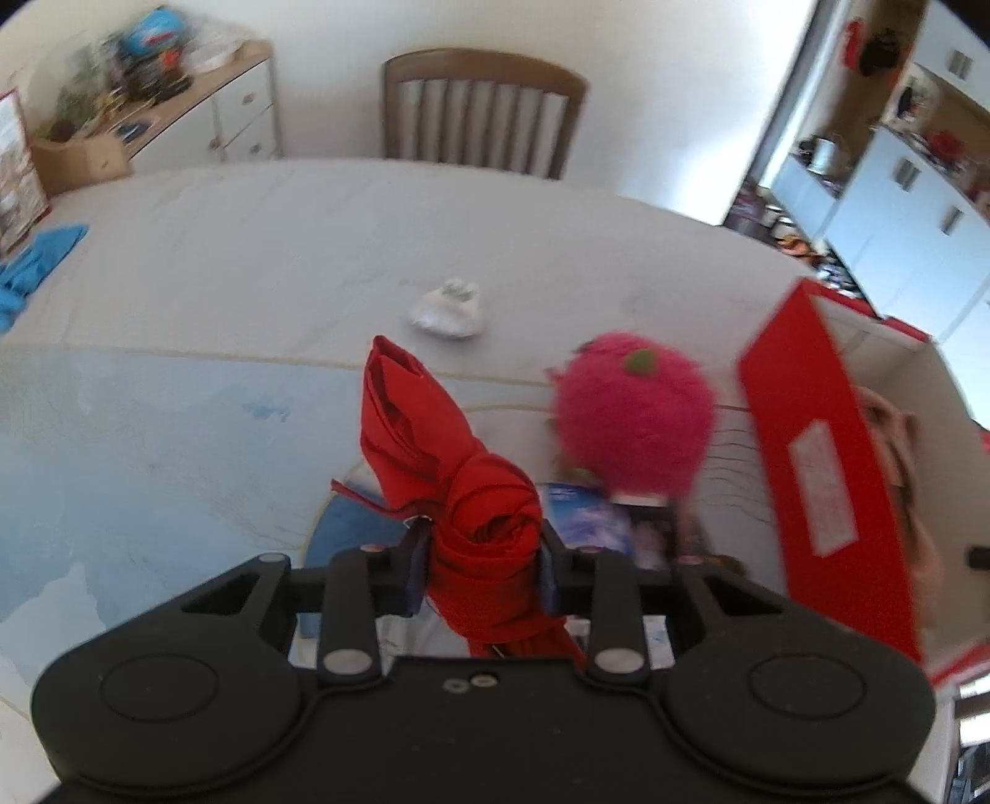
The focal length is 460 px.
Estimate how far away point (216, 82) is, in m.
0.60
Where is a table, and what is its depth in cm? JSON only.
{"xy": [479, 222], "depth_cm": 40.5}
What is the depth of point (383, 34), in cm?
75.9
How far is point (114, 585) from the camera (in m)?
0.19
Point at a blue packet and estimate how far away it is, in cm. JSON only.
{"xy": [588, 520], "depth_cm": 22.1}
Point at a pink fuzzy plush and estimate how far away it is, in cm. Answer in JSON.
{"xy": [635, 415], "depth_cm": 20.4}
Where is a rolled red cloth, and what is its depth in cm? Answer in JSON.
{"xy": [452, 470], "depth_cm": 12.9}
